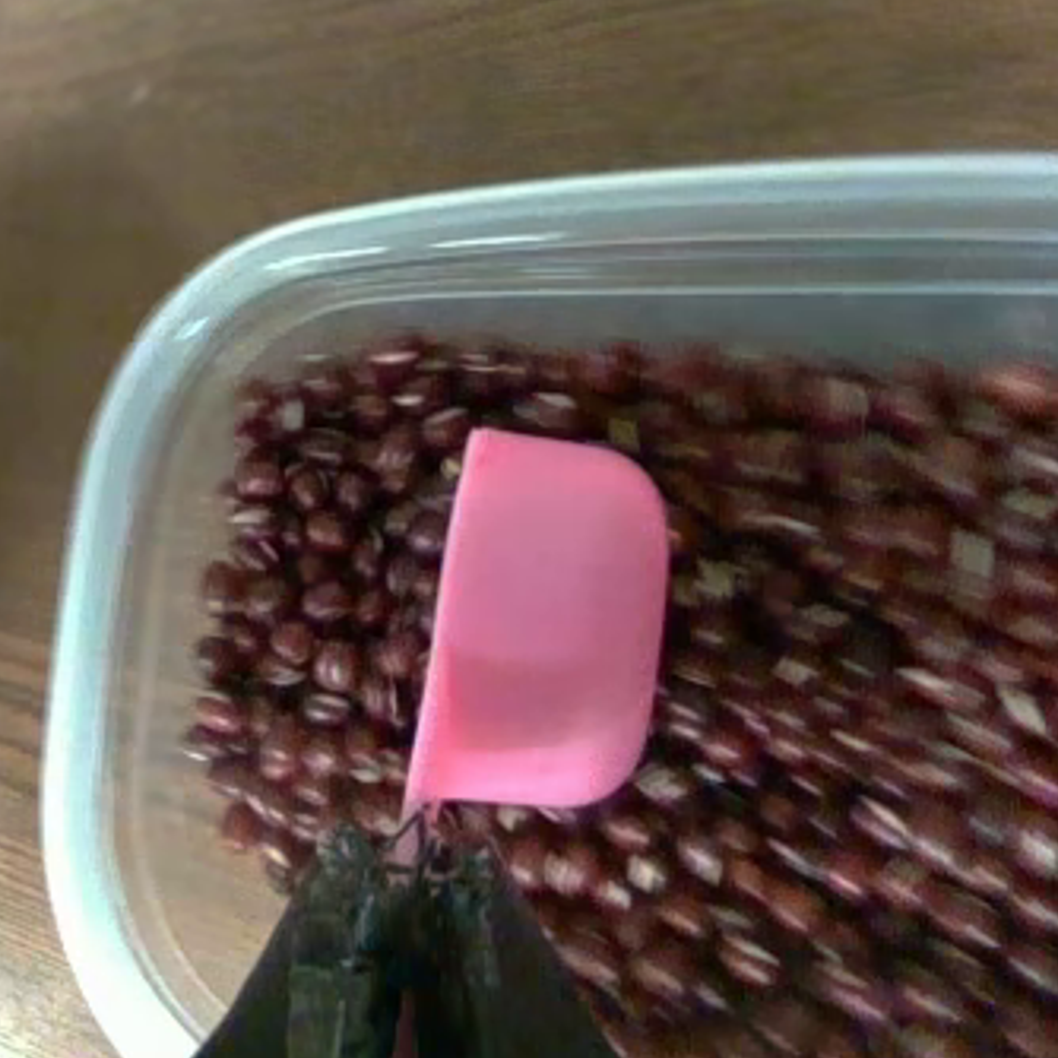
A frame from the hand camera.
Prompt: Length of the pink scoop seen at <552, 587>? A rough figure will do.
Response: 4 cm.

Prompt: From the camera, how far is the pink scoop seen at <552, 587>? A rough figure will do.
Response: 12 cm.

